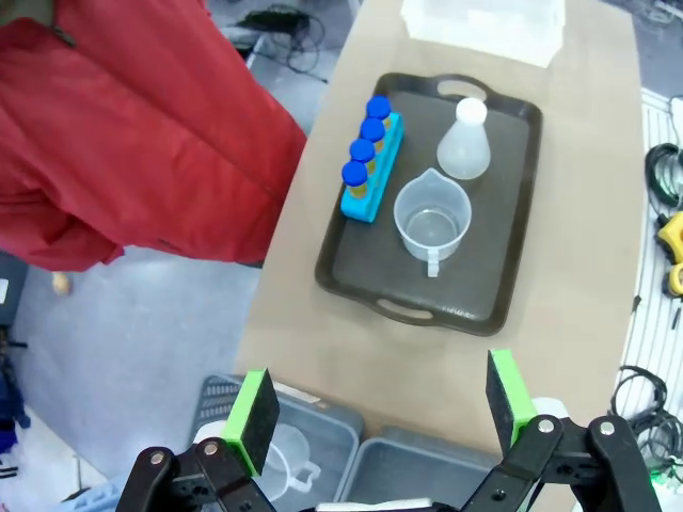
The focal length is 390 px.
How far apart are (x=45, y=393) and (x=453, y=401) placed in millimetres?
2459

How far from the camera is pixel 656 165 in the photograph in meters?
0.626

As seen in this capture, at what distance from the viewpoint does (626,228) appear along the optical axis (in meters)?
0.515

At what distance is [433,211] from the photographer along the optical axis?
0.577 meters

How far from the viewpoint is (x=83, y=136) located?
0.367 meters

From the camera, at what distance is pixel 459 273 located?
557mm

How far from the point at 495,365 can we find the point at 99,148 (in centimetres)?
47.4

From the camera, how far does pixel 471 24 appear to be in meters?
0.553

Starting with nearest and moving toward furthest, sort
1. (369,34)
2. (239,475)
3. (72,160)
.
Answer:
1. (239,475)
2. (72,160)
3. (369,34)

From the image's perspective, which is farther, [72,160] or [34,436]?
[34,436]

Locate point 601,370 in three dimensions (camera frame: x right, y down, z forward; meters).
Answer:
(0.394, 0.166, 0.488)

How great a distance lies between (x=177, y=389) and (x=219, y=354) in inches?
11.43

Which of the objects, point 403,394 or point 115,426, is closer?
point 403,394

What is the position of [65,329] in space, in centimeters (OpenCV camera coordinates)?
(-162.4, 38.9, 182.6)

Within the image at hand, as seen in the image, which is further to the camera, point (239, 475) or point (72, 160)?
point (72, 160)

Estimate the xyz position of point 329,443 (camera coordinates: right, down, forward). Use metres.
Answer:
(-0.023, 0.274, 0.544)

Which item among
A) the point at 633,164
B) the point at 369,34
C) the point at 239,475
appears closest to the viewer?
the point at 239,475

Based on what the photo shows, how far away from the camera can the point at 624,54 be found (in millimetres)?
561

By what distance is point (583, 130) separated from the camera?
558mm

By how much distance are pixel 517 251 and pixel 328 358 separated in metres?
0.325

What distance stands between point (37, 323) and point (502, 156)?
262.8 centimetres

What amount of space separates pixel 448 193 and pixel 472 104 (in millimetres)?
124

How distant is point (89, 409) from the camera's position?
1704mm
